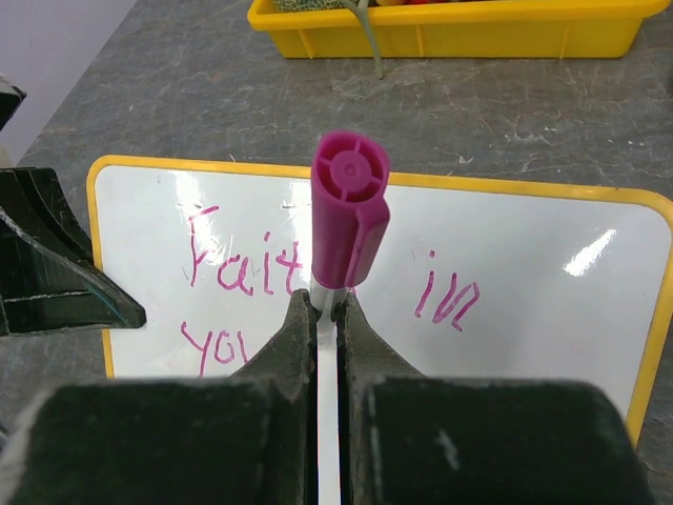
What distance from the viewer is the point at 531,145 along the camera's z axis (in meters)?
0.34

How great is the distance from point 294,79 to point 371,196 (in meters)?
0.44

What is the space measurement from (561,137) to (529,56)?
3.65 inches

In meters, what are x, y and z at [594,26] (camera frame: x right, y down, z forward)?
(0.205, -0.179, 0.321)

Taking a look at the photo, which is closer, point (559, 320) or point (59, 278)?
point (559, 320)

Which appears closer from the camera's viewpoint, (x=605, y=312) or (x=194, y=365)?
(x=605, y=312)

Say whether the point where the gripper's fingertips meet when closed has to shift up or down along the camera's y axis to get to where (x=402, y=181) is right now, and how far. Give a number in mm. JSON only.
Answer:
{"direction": "up", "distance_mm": 50}

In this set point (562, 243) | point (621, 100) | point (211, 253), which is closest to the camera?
point (562, 243)

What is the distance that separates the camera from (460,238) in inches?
7.16

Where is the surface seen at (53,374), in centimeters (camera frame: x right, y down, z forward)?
(-27.4, 11.7, 39.5)

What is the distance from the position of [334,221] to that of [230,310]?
0.18 metres

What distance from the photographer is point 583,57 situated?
0.35m

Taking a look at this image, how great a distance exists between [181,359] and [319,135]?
25.9 cm

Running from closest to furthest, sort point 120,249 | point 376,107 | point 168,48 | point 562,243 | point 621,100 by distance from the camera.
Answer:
point 562,243, point 120,249, point 621,100, point 376,107, point 168,48

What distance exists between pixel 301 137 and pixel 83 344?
0.30 metres

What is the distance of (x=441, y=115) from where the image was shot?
0.38 m

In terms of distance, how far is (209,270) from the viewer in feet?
0.76

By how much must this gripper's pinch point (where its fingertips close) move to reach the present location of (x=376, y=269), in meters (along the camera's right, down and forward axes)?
(0.023, -0.010, 0.049)

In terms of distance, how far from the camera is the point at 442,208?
7.15 inches

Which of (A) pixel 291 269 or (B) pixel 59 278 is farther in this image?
(B) pixel 59 278

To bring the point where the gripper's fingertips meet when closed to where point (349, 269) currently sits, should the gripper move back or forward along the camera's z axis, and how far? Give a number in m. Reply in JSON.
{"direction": "back", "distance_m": 0.063}

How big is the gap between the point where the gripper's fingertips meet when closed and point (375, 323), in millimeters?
61

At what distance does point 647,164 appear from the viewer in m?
0.30

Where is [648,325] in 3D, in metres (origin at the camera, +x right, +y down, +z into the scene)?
(0.127, 0.029, 0.165)

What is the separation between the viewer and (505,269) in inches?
7.01

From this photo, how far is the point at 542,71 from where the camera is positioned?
0.37 meters

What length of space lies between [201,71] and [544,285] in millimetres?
503
